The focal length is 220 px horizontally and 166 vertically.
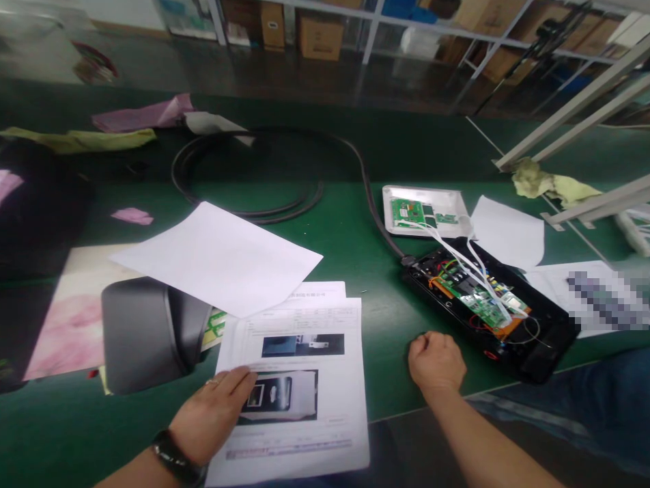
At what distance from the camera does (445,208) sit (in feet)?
1.950

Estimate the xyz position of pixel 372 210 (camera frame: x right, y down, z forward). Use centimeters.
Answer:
(11.6, -10.7, 51.2)

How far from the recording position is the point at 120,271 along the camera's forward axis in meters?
0.413

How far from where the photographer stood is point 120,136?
1.822 ft

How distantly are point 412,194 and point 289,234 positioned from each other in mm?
384

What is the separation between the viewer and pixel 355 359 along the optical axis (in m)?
0.367

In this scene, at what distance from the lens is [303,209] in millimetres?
539

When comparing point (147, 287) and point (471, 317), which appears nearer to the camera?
point (147, 287)

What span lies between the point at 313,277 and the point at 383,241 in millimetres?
206

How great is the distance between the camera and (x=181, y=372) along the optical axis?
1.070ft

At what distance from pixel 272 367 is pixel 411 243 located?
1.350ft

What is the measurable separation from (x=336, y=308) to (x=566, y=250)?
68.6 cm

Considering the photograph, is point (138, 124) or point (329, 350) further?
point (138, 124)

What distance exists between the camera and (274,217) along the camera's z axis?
1.691ft

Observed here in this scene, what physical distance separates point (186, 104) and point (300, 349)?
0.875m

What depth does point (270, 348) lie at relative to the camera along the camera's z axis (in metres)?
0.363

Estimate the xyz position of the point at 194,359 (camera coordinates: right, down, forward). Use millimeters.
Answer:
(-197, 233, 339)

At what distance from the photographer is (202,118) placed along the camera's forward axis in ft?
1.880

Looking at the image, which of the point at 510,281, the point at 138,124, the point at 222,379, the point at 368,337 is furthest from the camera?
the point at 138,124

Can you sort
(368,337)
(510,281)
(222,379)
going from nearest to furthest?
(222,379)
(368,337)
(510,281)

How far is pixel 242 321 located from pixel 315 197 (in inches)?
15.81

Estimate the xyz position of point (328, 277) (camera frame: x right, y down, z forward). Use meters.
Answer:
(0.008, 0.091, 0.448)

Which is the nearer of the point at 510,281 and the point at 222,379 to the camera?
the point at 222,379
